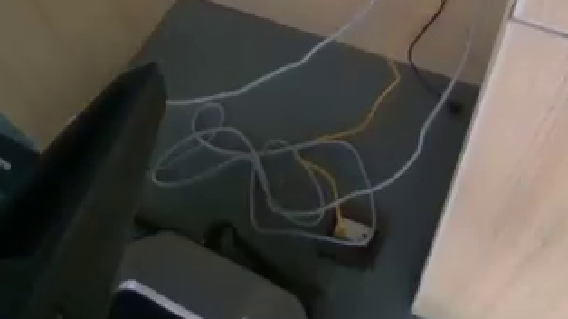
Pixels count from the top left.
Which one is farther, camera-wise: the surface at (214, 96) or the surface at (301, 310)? The surface at (214, 96).
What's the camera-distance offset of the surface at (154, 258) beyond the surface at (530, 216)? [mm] 550 millimetres.
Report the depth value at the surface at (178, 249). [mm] 1105 millimetres.
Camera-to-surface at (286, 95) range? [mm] 1251 millimetres.
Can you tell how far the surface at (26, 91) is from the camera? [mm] 1118 millimetres.
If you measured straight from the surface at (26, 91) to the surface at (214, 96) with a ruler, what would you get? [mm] 354 millimetres.
